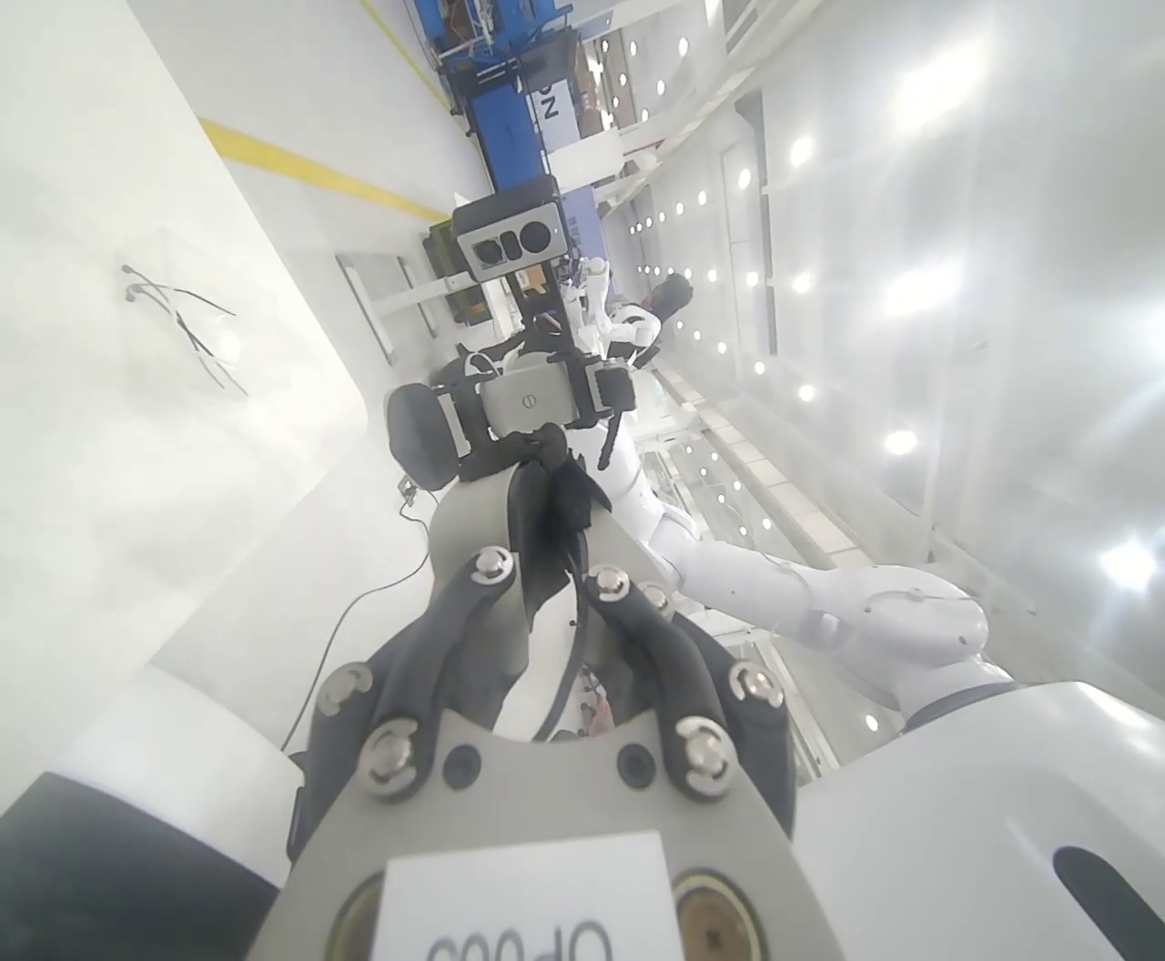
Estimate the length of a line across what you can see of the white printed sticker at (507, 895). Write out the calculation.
Physical span ≈ 3.3 cm
Edges: (379, 895), (672, 895)
Span in pixels = 672 - 379 = 293 px
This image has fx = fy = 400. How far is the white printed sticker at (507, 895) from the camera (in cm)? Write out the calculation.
Distance from the camera = focal length × physical span / span in pixels = 400 × 3.3 / 293 = 4.5 cm
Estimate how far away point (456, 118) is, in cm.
490.9
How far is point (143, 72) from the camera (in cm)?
35.2
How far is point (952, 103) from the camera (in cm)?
287.6
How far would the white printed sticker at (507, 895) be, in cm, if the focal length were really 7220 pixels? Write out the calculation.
Distance from the camera = focal length × physical span / span in pixels = 7220 × 3.3 / 293 = 81.3 cm
